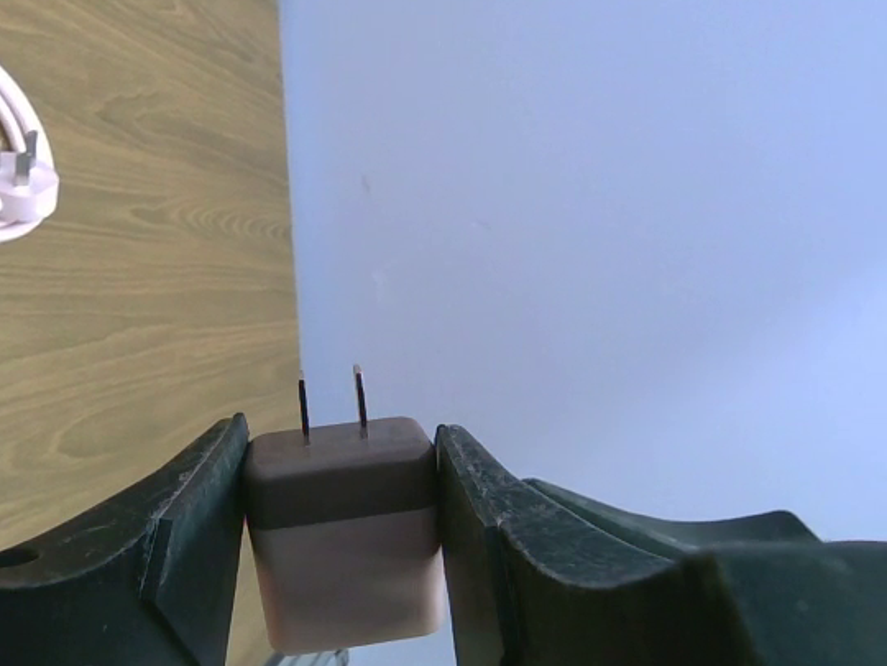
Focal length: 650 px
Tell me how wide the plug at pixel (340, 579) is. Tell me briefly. Roughly 0.039 m.
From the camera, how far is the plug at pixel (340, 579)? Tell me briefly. Estimated at 0.135 m.
